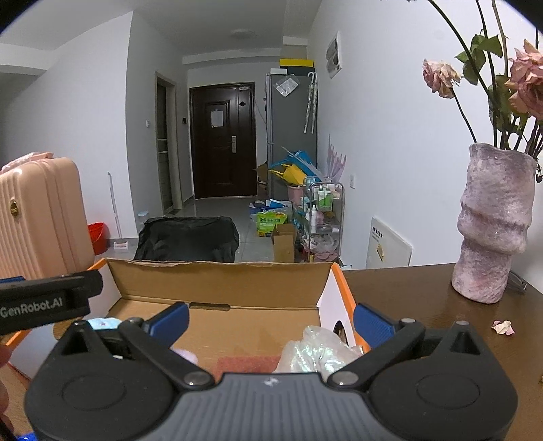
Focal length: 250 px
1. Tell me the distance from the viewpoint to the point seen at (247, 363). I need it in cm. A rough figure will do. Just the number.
20
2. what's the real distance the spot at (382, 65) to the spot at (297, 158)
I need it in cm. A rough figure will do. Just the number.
135
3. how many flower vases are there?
One
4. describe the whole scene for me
An open cardboard box with some bagged items in it sits on a dark wooden table, with the dark gripper fingers in front of it. A tall textured vase with pink flowers stands on the right, and part of a tan ribbed suitcase shows on the left. Behind the table is a white-walled room with a dark door, a tall grey cabinet and a cluttered rack.
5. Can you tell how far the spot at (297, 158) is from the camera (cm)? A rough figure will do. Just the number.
223
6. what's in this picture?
A gripper's view of an open cardboard box on a table, with a vase of flowers to the right and a hallway with a dark door in the background.
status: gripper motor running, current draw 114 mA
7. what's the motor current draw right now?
114 mA
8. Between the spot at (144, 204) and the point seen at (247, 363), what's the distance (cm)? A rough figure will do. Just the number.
291
